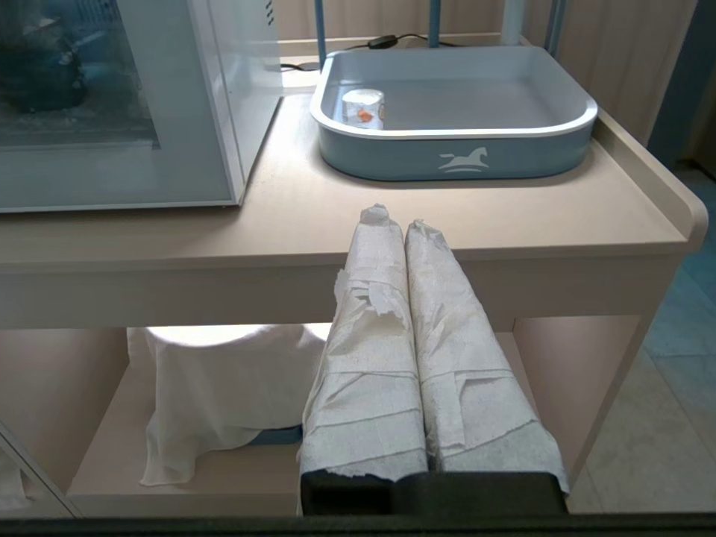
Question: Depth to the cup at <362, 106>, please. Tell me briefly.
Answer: The camera is 23.0 inches from the cup at <362, 106>.

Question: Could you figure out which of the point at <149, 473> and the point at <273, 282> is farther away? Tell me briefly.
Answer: Looks like the point at <149, 473>.

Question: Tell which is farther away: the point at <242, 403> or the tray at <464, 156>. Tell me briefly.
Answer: The point at <242, 403> is farther.

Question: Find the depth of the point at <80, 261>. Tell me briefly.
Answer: Looks like 18.6 inches.

